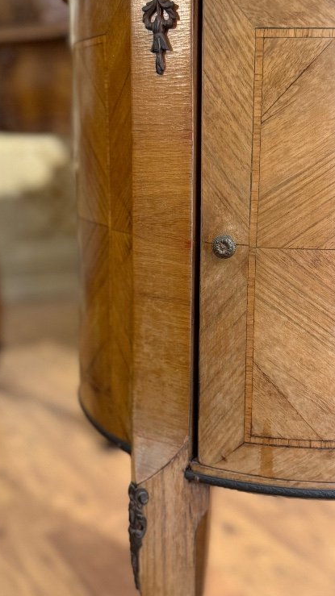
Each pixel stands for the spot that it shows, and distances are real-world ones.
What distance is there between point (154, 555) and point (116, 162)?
36 centimetres

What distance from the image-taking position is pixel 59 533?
137 centimetres

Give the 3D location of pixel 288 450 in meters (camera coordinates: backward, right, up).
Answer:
(-0.60, 0.10, -0.13)

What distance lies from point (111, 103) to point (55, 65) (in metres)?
1.11

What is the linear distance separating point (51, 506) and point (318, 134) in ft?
3.68

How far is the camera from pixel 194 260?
597 mm

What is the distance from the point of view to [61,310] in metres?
2.77

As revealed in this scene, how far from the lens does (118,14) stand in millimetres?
616

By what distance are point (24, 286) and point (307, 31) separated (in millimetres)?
2432

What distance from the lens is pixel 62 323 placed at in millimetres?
2601

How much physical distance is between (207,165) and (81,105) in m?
0.20

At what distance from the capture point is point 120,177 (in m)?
0.64

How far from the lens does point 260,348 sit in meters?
0.59

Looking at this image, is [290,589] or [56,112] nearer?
[290,589]

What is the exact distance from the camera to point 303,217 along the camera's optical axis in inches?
22.0

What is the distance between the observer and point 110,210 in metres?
0.67

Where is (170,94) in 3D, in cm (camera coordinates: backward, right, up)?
(-57, 0, 16)

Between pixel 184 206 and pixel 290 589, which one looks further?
pixel 290 589

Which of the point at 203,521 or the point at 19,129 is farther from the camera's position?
the point at 19,129

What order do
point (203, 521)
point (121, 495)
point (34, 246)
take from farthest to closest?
point (34, 246)
point (121, 495)
point (203, 521)

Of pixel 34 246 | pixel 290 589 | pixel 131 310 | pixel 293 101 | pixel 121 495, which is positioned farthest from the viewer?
pixel 34 246

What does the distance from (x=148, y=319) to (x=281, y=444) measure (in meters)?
0.15

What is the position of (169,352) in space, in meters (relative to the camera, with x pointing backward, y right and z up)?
(-0.62, 0.00, -0.05)
